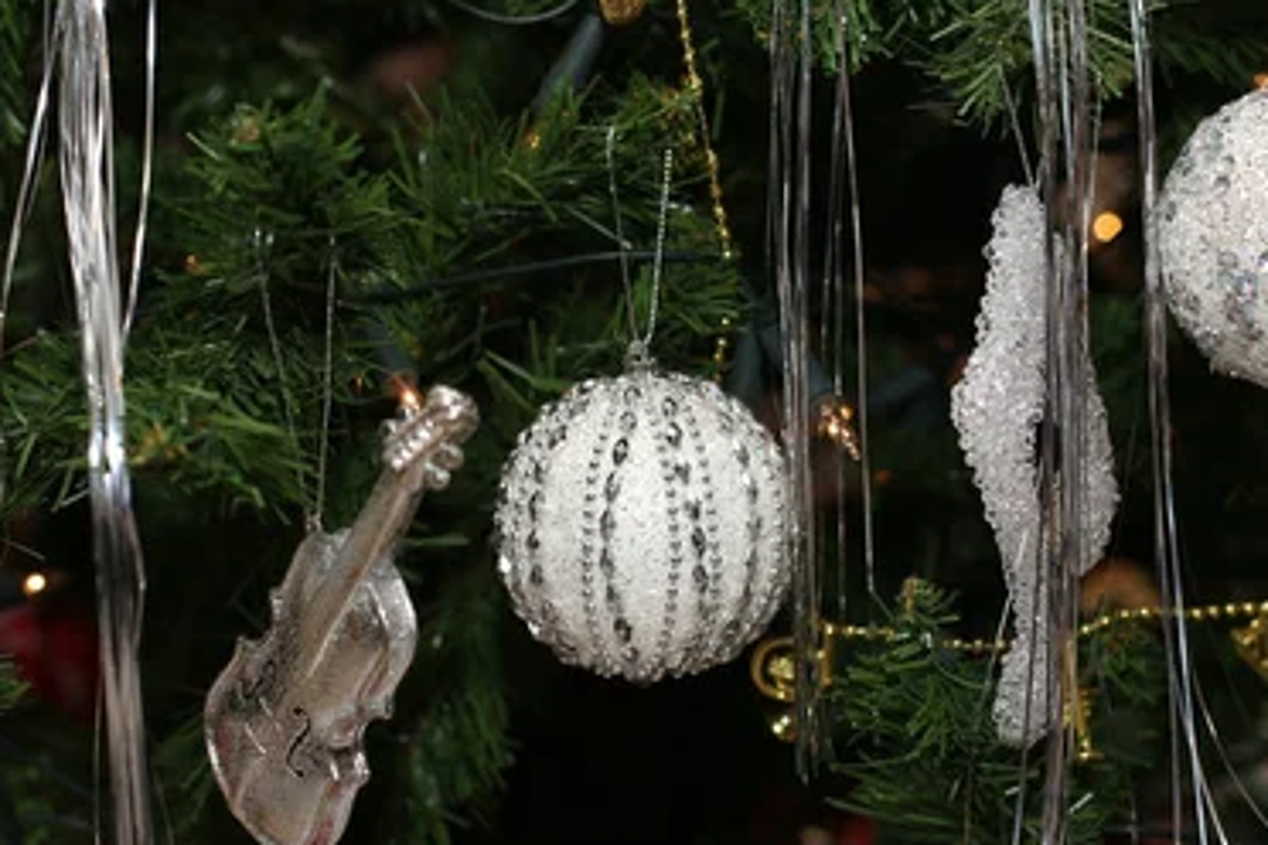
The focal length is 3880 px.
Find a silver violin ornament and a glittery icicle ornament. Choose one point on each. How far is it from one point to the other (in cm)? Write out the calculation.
Silver violin ornament: at (332, 649), depth ≈ 95.6 cm
Glittery icicle ornament: at (1017, 454), depth ≈ 97.1 cm
Offset across the image ≈ 17.7 cm
Depth offset = 97.1 - 95.6 = 1.5 cm
Distance = sqrt(offset across the image^2 + depth offset^2) = sqrt(17.7^2 + 1.5^2) = 17.8 cm
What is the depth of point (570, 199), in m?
0.996
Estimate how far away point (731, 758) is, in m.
1.352
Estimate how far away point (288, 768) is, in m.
0.972
